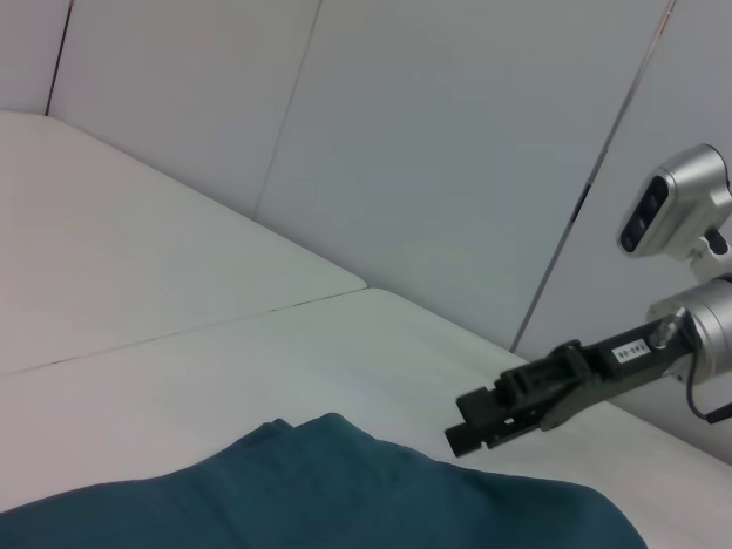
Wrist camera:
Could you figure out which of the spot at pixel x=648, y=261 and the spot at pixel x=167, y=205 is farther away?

the spot at pixel x=167, y=205

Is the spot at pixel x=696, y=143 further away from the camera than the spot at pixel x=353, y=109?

no

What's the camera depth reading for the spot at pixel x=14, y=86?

approximately 1023 mm

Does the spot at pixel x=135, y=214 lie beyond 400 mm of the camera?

yes

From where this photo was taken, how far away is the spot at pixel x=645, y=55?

approximately 735 mm

